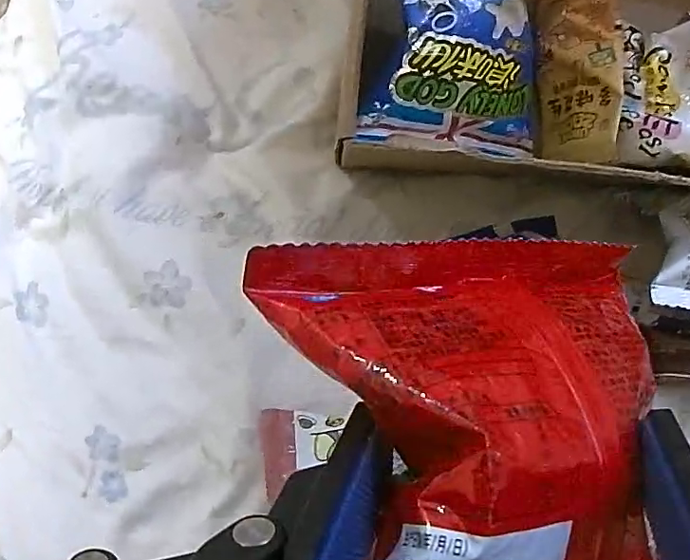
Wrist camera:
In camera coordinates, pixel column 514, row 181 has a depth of 27.9cm.
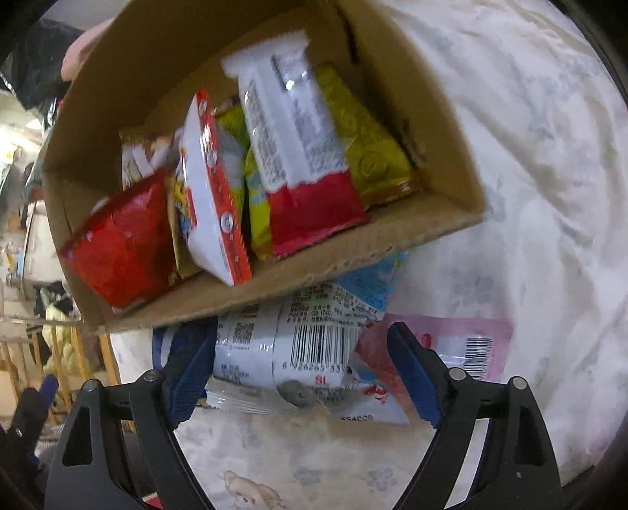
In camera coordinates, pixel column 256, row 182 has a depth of 11.2cm.
